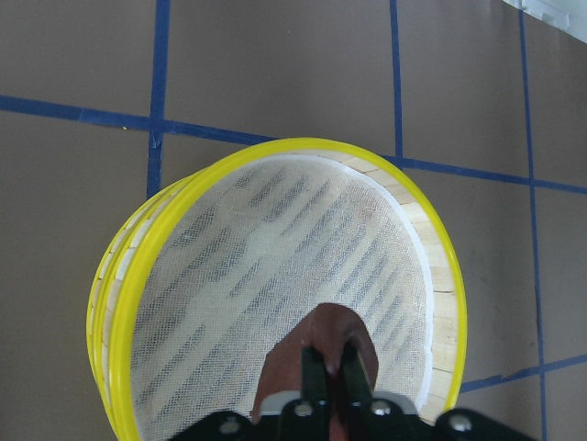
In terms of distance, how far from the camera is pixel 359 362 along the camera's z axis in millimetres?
144

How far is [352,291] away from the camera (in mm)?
285

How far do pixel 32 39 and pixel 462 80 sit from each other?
16.96 inches

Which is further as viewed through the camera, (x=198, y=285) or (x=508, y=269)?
(x=508, y=269)

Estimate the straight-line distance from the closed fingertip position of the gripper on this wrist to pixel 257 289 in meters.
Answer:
0.100

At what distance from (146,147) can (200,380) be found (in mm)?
170

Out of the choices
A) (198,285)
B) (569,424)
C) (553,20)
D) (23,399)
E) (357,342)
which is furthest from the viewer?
(553,20)

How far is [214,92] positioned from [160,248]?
0.585ft

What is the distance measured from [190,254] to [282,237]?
5.9 cm

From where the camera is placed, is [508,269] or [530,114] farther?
[530,114]

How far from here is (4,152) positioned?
263 millimetres

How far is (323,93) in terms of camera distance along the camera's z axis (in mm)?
393

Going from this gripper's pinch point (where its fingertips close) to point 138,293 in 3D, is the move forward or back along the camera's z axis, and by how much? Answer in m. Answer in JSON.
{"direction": "forward", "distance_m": 0.036}

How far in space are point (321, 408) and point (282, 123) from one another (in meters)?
0.287

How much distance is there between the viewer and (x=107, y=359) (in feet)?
0.638

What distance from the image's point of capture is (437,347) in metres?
0.294

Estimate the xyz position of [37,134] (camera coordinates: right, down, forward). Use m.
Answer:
(-0.168, -0.055, 0.273)

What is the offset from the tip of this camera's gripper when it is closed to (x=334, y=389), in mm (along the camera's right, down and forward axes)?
(0, -3, -21)

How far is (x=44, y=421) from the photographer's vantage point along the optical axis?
263 millimetres

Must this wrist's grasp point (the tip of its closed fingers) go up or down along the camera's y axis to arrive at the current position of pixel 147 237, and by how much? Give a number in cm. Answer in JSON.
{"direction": "up", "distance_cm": 5.0}

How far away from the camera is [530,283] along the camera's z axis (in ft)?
1.757

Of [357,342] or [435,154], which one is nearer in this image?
[357,342]

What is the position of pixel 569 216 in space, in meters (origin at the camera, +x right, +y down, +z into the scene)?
(0.381, -0.005, 0.594)

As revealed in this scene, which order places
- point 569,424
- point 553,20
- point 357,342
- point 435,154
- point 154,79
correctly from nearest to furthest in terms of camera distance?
point 357,342 → point 154,79 → point 435,154 → point 569,424 → point 553,20

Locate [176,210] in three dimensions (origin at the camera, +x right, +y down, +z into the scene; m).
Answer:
(-0.058, -0.004, 0.203)

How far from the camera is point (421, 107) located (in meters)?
0.458

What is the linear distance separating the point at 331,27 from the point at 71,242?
296 mm
